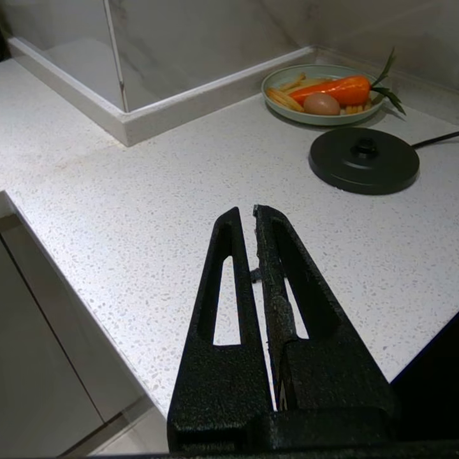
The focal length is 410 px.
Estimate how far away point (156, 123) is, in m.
0.619
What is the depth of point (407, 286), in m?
0.405
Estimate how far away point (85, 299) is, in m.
0.404
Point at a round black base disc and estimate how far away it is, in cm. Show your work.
Location: (364, 161)
Endpoints: (309, 152), (418, 169)
Size in pixels = √((418 − 309)² + (169 − 152)²) = 110 px
Physical size ≈ 13.8 cm
Distance from the camera = focal length × physical size / size in pixels = 410 × 13.8 / 110 = 51.4 cm
